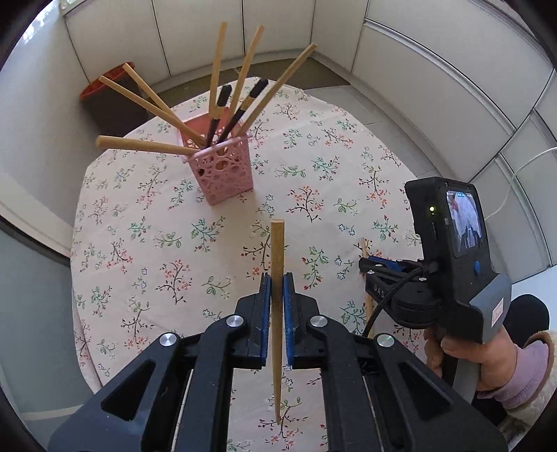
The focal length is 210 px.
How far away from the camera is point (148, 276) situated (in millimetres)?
243

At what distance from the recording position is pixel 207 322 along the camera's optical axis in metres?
0.225

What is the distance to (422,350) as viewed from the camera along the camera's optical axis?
20.9cm

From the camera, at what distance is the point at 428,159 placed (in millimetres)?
706

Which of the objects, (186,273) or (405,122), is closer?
(186,273)

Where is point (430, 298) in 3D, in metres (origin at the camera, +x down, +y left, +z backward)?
(0.052, -0.112, -0.124)

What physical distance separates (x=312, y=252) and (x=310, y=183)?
104mm

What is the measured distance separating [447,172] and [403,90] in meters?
0.365

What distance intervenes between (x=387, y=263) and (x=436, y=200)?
0.391 feet

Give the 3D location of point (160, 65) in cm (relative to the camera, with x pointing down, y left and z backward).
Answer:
(-78.6, 57.3, -69.6)

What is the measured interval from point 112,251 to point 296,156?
32.6 centimetres

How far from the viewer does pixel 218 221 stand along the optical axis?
0.279 meters

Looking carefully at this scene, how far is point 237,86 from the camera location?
20.2 cm

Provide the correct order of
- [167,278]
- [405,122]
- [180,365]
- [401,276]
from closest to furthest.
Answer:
[180,365] < [401,276] < [167,278] < [405,122]

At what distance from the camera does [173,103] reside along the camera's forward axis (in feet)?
2.609

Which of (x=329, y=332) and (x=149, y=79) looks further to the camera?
(x=149, y=79)

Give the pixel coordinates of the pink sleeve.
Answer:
(522,379)

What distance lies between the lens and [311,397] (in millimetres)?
191
